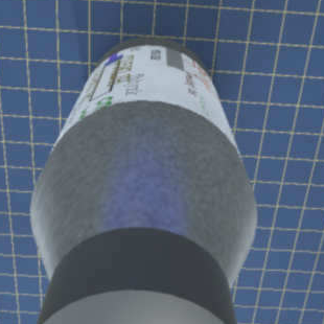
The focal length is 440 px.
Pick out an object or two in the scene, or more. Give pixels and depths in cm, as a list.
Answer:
- bottle (142, 229): 6.6 cm

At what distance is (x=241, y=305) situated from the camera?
0.209m

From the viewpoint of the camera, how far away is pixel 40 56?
154mm

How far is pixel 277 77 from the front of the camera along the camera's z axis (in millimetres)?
158

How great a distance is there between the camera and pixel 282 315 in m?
0.212

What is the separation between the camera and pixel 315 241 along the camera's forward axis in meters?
0.192

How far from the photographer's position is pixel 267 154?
173 millimetres

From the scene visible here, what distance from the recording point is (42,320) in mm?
59
